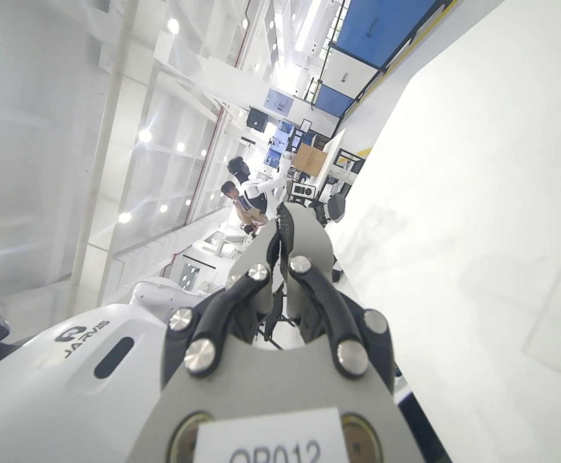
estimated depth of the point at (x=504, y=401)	0.153 m
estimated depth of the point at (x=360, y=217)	0.551 m
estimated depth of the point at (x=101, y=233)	3.192 m
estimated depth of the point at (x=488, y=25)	0.340 m
